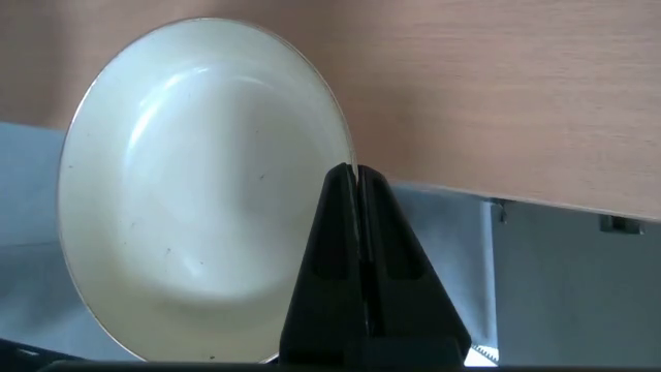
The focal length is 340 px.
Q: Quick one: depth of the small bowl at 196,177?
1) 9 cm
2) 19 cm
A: 2
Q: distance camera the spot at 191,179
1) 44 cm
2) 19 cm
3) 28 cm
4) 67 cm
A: 2
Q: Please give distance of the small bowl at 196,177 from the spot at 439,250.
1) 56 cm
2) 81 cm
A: 2
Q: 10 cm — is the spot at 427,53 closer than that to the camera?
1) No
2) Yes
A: 1
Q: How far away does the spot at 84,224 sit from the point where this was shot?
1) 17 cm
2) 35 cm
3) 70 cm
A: 1
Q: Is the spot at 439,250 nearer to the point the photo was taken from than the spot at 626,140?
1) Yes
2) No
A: 2
